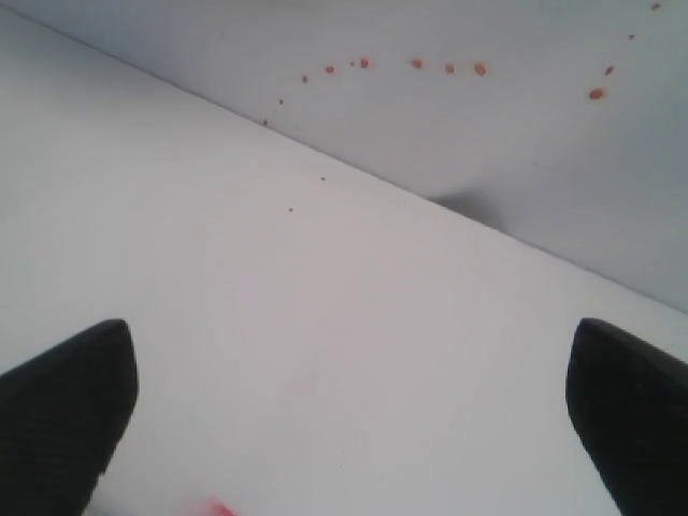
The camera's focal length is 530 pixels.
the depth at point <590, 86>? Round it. Approximately 35 centimeters.
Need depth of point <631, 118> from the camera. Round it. Approximately 36 centimeters.
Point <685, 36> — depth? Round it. Approximately 31 centimeters.
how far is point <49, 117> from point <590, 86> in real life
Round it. Approximately 39 centimeters.
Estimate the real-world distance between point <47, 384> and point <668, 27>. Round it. Approximately 36 centimeters.
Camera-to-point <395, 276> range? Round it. Approximately 38 centimeters.
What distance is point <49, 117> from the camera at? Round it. Approximately 40 centimeters.
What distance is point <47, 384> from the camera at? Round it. Approximately 9 centimeters.
